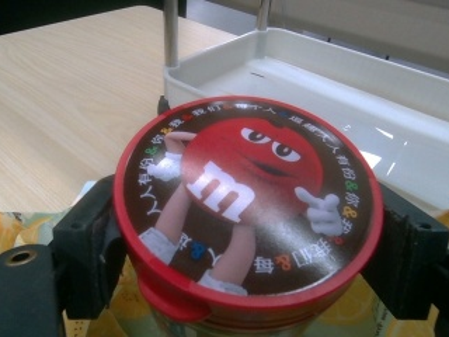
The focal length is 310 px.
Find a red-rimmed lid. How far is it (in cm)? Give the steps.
Position in the image: (249, 198)
Endpoints: (118, 217), (379, 192)
Span in the image = √((379 - 118)² + (217 - 192)²) = 262 px
Physical span ≈ 6.4 cm
Depth = focal length × physical span / span in the image = 310 × 6.4 / 262 = 7.6 cm
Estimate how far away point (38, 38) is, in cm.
49.6
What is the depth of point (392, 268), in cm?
7.4
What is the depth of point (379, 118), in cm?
33.2
